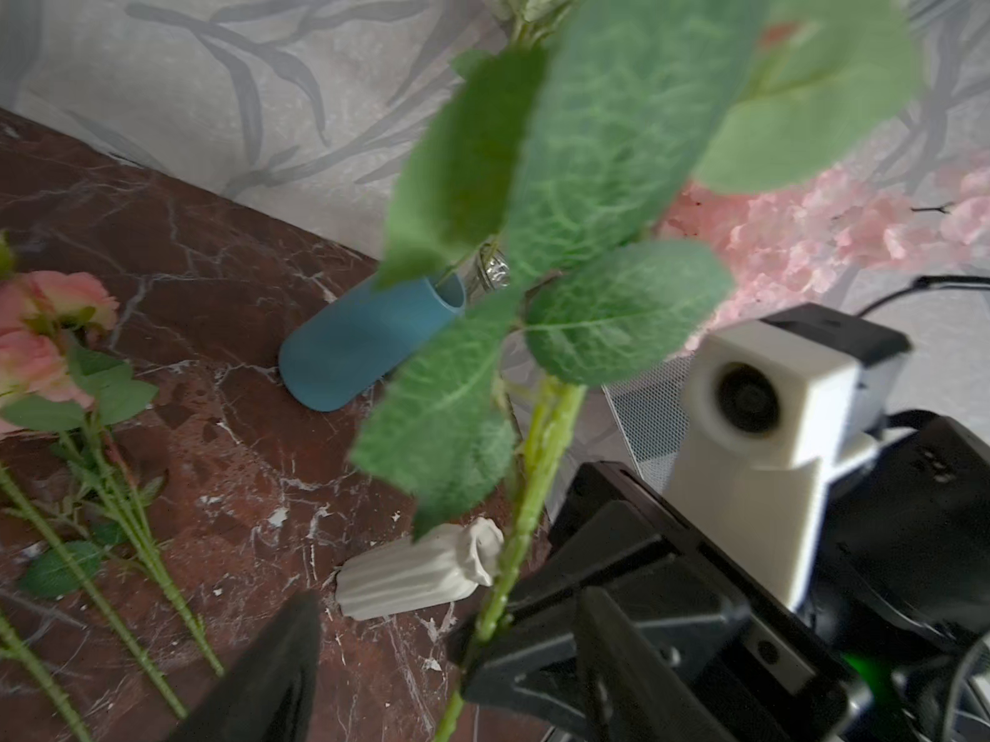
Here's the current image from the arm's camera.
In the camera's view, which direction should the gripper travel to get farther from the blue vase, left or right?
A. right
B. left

A.

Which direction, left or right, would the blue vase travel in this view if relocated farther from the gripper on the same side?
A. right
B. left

B.

